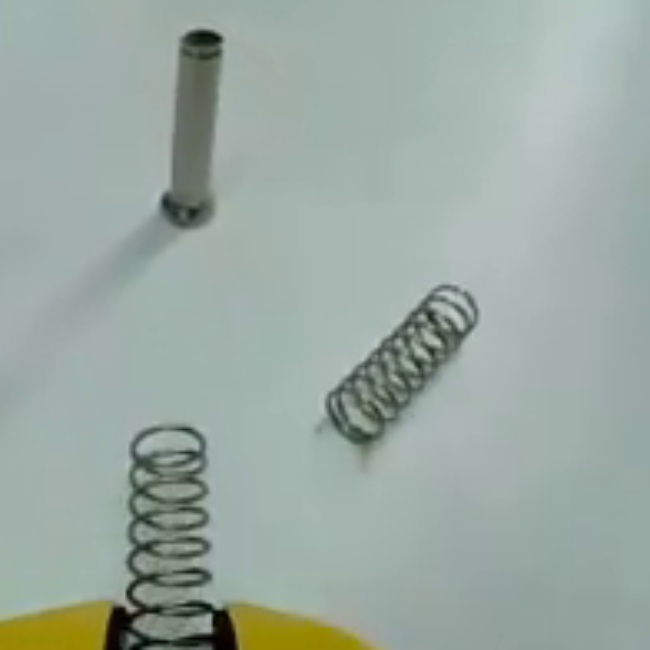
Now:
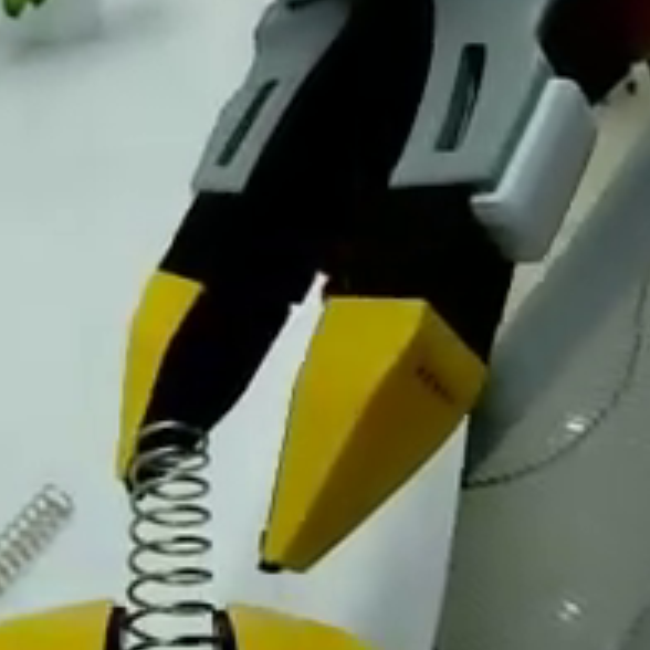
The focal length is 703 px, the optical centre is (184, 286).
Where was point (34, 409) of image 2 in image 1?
[373, 187]
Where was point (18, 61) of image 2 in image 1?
out of view
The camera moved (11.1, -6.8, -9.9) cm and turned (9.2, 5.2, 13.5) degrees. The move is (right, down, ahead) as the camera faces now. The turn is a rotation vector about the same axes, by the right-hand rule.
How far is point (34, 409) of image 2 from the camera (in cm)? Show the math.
In image 1: (373, 187)
Lens distortion: too large to triangulate
Depth by eye ~ 33.6 cm
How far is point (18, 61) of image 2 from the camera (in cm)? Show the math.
In image 1: out of view, so can't triangulate
Depth by eye ~ 81.6 cm
